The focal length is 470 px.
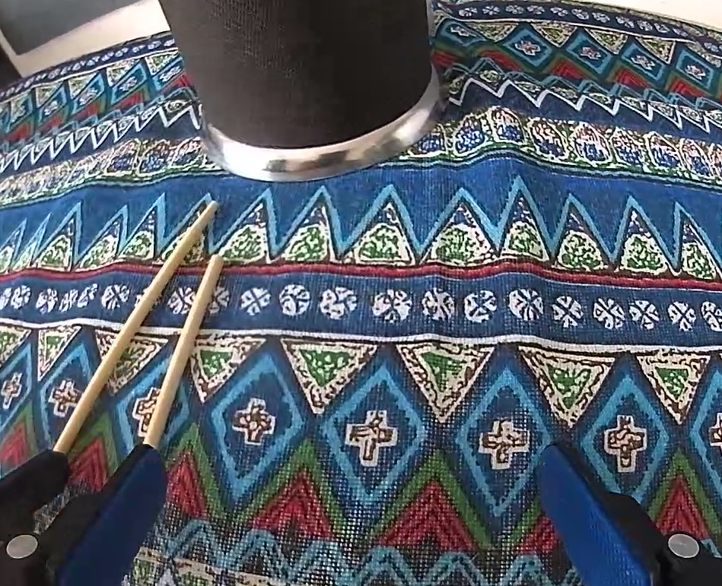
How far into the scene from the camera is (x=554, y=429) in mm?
117

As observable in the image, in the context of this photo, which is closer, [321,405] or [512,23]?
[321,405]

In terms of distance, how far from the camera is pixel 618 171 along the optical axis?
165mm

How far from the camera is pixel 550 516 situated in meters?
0.099

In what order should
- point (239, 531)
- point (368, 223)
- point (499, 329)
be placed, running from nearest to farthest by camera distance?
point (239, 531) → point (499, 329) → point (368, 223)

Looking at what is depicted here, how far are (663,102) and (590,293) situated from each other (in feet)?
0.454

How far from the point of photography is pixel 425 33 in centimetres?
17.1

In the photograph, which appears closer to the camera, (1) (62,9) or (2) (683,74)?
(2) (683,74)

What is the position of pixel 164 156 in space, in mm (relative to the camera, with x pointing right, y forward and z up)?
(-95, 207, 67)

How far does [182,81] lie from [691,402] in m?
0.284

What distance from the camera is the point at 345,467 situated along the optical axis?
12.0cm

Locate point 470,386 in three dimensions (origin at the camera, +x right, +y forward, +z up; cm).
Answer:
(3.1, 12.8, -2.6)

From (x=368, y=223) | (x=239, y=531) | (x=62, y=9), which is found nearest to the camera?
(x=239, y=531)

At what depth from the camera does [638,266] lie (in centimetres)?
14.1

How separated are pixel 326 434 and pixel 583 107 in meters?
0.177

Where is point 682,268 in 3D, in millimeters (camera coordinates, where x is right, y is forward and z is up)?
(114, 137, 10)

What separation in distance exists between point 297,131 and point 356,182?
30mm

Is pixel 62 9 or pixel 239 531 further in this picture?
pixel 62 9

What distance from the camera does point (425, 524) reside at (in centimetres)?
10.9

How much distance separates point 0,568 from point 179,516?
0.068 metres

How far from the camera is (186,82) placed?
235 millimetres

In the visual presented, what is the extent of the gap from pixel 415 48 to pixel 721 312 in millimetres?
152

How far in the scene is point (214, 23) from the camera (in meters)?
0.134
